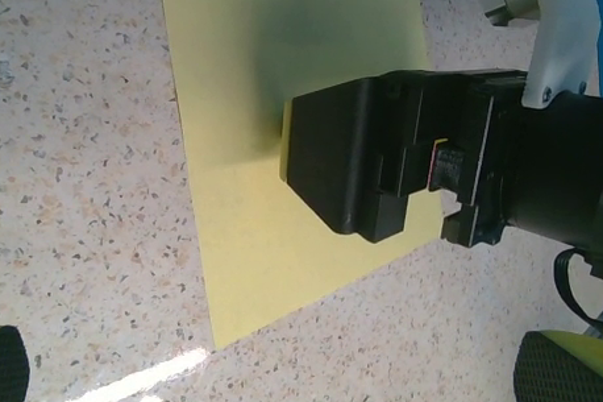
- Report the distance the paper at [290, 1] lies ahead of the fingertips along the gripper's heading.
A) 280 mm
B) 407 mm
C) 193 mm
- C) 193 mm
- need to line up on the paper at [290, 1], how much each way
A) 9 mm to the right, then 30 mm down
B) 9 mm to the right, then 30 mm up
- B) 9 mm to the right, then 30 mm up
